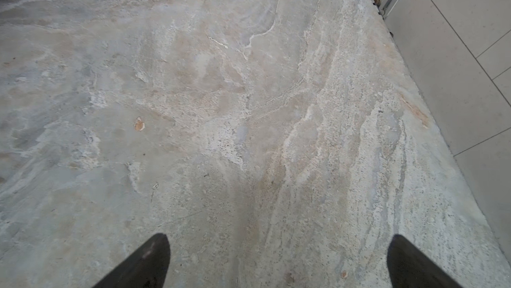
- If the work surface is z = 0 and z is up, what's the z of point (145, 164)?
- Measured up from the work surface, point (145, 164) is at 0.0in.
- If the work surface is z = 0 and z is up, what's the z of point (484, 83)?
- Point (484, 83) is 1.5in above the work surface.
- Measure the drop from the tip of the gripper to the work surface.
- The fingertips are 3.3in off the work surface.
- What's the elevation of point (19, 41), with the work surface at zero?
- Relative to the work surface, the height of point (19, 41) is 0.0in.
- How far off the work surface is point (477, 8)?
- Point (477, 8) is 3.3in above the work surface.
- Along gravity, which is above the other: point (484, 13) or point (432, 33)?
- The one that's higher is point (484, 13).
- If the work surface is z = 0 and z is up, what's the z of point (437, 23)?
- Relative to the work surface, the height of point (437, 23) is 1.4in.
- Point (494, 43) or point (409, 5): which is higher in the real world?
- Of point (494, 43) and point (409, 5), point (494, 43) is higher.
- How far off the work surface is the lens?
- The camera is 7.4in above the work surface.
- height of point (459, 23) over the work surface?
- Relative to the work surface, the height of point (459, 23) is 2.3in.
